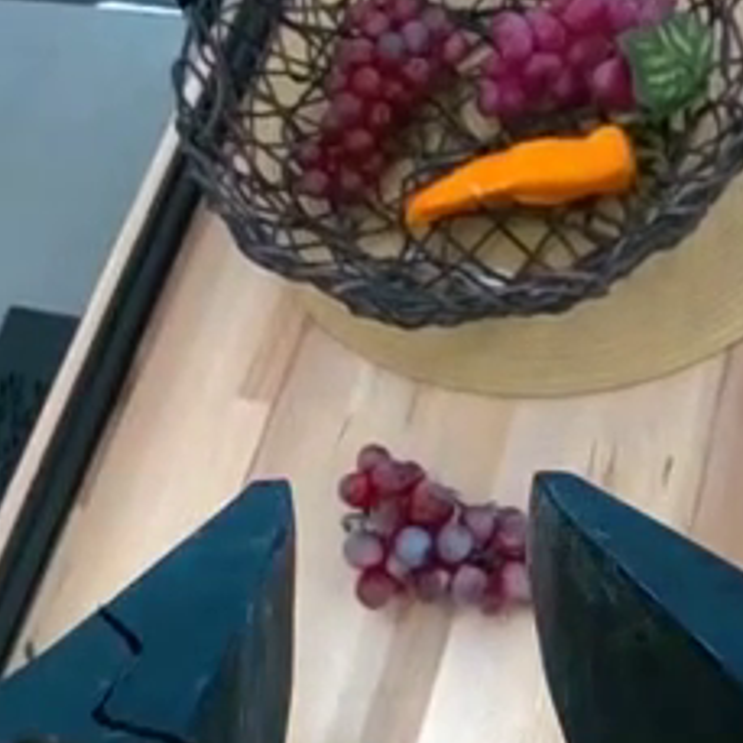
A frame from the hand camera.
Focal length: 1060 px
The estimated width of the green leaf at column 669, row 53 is 0.04 meters.
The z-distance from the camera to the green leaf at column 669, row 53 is 0.55 meters.
